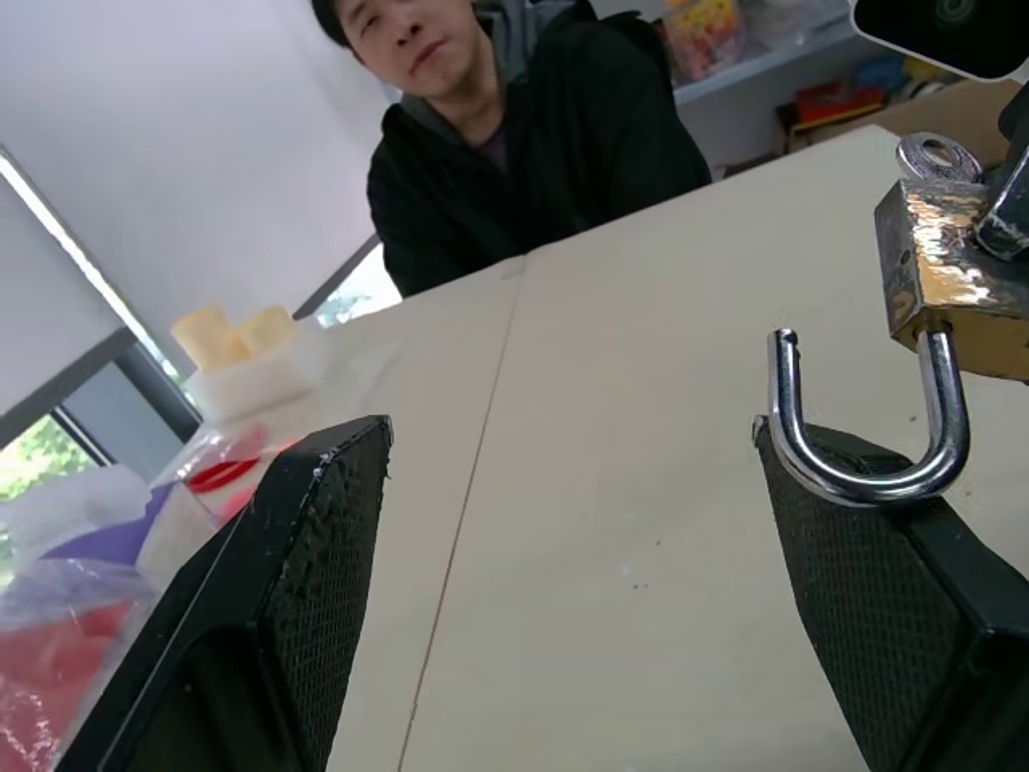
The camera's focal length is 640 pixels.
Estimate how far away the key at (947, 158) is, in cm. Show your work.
Real size: about 1.2 cm
Endpoints: (898, 153), (979, 162)
Apparent size = sqrt((979 - 898)^2 + (162 - 153)^2) = 81 px
Distance = focal length * real size / apparent size = 640 * 1.2 / 81 = 9.5 cm
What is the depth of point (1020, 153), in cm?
8.0
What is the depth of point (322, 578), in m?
0.07
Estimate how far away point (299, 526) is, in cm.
6.7
